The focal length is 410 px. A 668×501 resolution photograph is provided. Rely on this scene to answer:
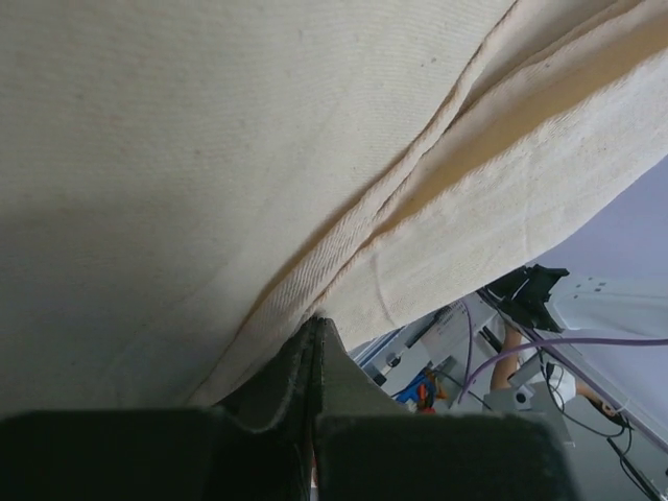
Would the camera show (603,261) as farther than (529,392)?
No

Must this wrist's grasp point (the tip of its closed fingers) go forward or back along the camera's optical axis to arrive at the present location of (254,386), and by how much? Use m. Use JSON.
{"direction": "back", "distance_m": 0.064}

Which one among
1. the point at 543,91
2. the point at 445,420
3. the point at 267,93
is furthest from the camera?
the point at 543,91

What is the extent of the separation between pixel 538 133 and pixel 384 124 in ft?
0.168

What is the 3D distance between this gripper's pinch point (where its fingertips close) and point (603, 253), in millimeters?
830

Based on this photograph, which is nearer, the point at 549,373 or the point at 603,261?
the point at 603,261

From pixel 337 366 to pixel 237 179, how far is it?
0.158ft

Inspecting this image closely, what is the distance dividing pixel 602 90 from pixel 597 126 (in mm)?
15

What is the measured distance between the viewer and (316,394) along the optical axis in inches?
3.18

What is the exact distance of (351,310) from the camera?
15.0 centimetres

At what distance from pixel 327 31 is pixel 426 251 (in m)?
0.086

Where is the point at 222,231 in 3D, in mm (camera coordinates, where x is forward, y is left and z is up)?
(91, 26, 5)

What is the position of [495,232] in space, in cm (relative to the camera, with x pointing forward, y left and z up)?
(15.1, -5.8, 0.8)

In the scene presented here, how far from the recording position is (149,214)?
0.077m

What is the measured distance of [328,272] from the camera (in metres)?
0.123

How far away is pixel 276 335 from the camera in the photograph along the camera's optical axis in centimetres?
12.5

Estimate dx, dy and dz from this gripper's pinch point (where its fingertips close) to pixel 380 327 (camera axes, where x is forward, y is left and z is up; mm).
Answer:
(21, -25, -6)

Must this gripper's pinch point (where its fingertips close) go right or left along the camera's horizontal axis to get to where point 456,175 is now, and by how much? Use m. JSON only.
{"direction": "right", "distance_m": 0.044}

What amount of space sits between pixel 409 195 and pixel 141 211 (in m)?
0.080

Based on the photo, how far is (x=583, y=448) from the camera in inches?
35.69

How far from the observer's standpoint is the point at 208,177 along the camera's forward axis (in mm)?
79

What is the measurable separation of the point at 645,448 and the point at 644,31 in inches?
42.48

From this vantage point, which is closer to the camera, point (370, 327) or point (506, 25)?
point (506, 25)

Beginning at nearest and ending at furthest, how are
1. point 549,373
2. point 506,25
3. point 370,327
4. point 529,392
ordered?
point 506,25, point 370,327, point 549,373, point 529,392

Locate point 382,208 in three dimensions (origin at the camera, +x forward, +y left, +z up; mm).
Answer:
(127, -13, 14)

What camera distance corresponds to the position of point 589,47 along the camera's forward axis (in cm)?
12.3

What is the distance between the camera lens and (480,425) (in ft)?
0.108
